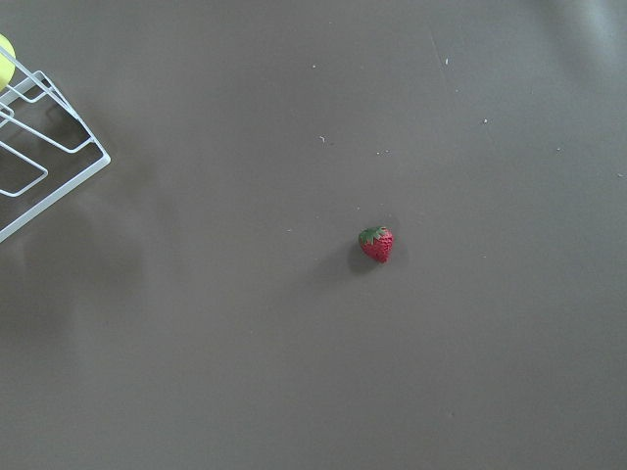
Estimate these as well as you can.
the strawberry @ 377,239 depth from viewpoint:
433 mm
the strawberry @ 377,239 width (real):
33 mm
